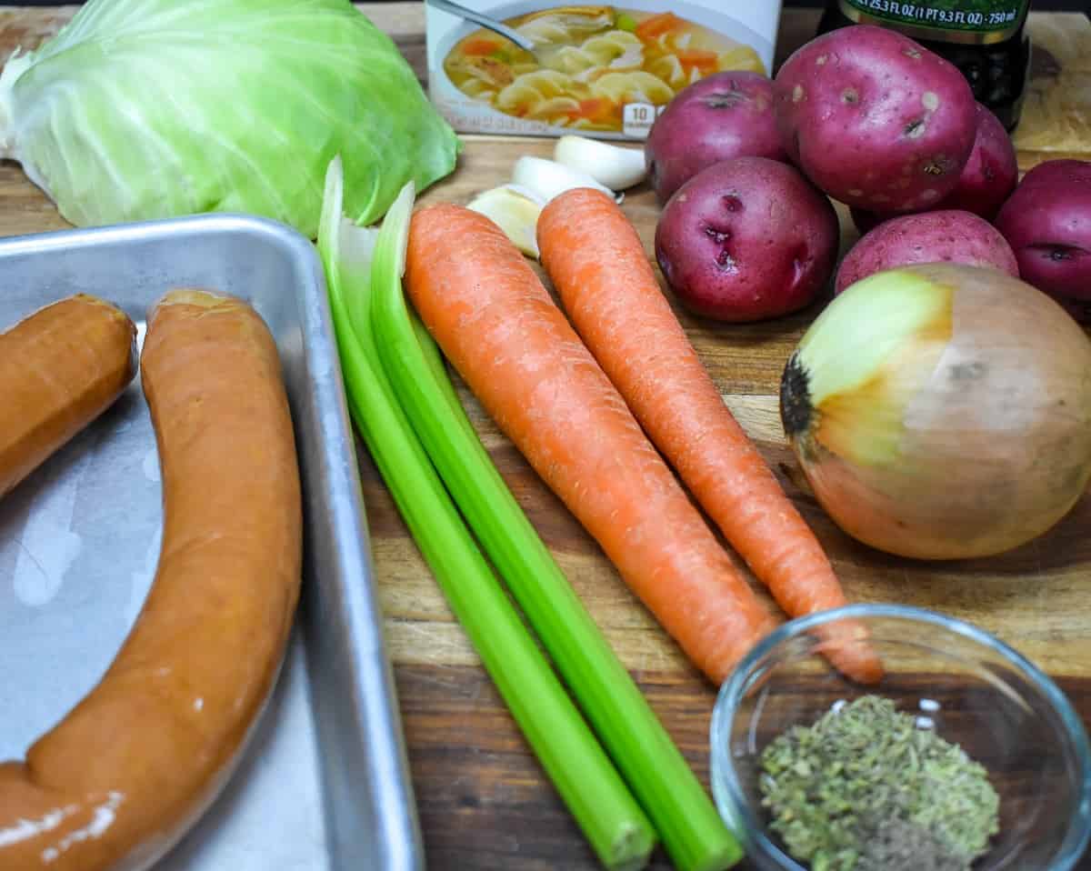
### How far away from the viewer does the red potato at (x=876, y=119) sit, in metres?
The red potato at (x=876, y=119) sits about 0.486 metres away.

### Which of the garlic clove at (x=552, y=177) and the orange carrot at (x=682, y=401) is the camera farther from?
The garlic clove, I'd say.

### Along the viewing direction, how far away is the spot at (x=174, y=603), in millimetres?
Roughly 401 millimetres from the viewpoint.

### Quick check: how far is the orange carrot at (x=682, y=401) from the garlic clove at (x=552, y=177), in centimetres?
About 12.8 centimetres.

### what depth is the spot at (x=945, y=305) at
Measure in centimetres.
42.8 centimetres from the camera.

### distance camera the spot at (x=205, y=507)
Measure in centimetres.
Its depth is about 42.2 centimetres.

